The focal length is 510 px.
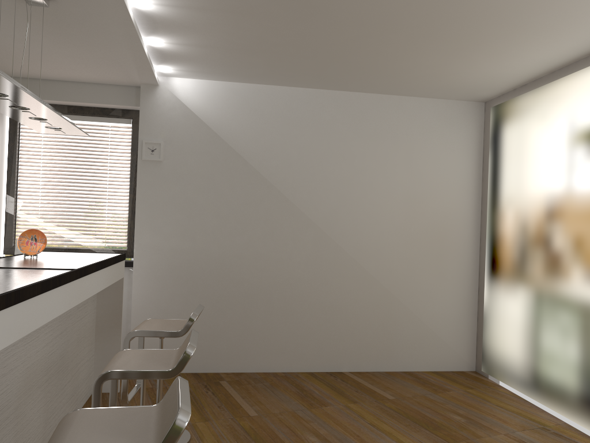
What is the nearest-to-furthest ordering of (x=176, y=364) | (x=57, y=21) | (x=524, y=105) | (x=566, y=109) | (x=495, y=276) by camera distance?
(x=176, y=364) < (x=57, y=21) < (x=566, y=109) < (x=524, y=105) < (x=495, y=276)

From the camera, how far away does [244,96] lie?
4.87 metres

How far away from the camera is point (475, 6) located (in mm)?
3028

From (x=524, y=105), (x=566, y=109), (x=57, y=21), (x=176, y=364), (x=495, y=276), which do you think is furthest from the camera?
(x=495, y=276)

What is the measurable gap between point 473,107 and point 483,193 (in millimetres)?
891

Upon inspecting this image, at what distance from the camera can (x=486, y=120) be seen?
17.1 feet

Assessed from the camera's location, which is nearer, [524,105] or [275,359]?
[524,105]

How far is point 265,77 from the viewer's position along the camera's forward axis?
4.66m

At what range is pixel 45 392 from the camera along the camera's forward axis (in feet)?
9.63

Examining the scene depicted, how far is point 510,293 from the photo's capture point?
15.2 ft

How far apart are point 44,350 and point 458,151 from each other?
13.5ft

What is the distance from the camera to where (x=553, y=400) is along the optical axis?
4.00m

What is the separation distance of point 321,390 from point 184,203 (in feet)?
6.86

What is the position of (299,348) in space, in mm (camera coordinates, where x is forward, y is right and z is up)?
(4945, 47, -1224)

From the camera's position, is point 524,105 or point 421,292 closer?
point 524,105

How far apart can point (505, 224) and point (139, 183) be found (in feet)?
11.2

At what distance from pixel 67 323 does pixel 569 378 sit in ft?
11.9

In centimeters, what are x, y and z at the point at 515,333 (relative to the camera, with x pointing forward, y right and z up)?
(452, 196, -99)

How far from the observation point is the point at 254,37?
12.0 ft

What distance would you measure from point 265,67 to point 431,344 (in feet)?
10.3

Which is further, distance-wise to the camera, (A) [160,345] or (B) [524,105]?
(B) [524,105]

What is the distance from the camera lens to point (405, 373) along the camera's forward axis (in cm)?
504

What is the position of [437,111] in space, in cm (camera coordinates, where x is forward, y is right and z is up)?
(517, 144, 111)
